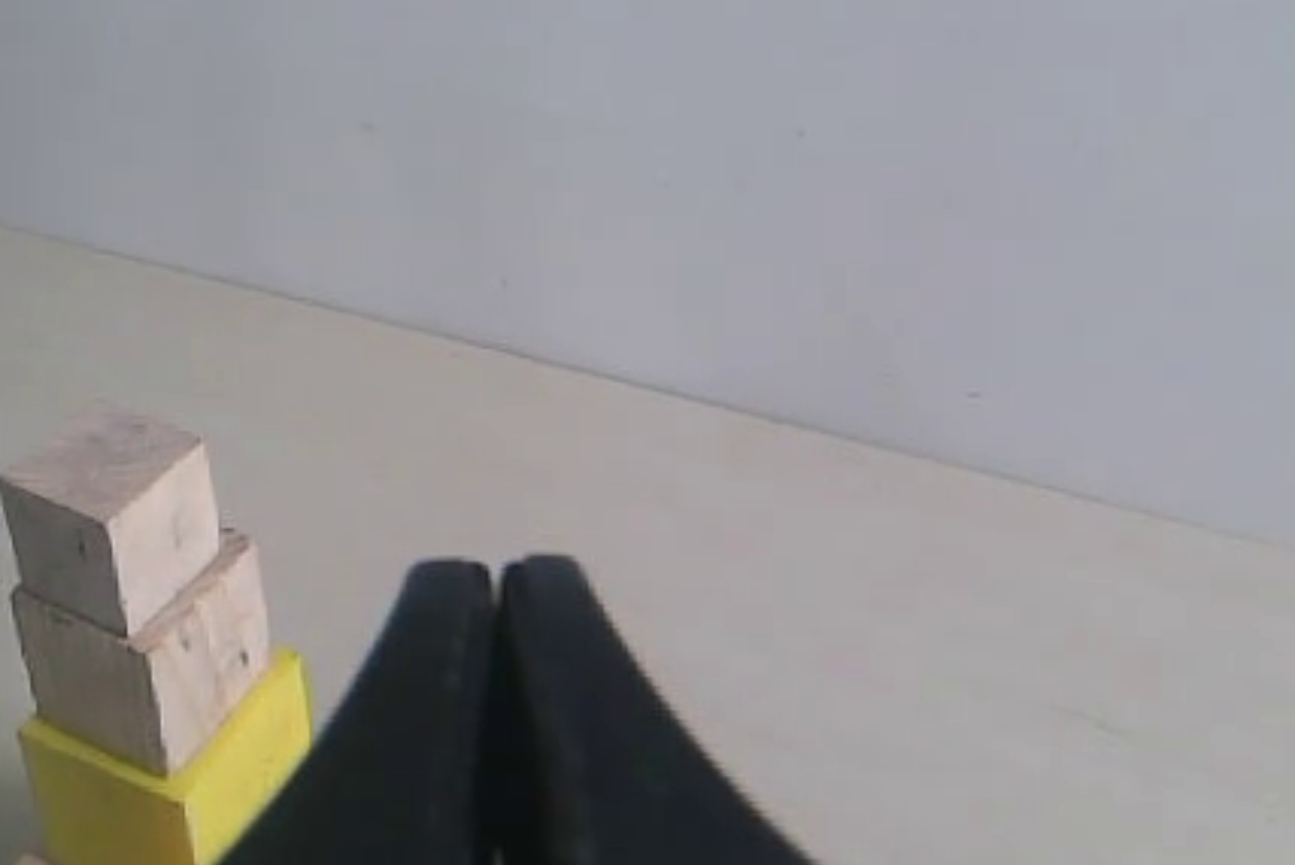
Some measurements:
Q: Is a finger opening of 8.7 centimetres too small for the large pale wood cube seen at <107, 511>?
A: Nope
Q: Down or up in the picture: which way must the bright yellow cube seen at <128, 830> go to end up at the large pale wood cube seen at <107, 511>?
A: Up
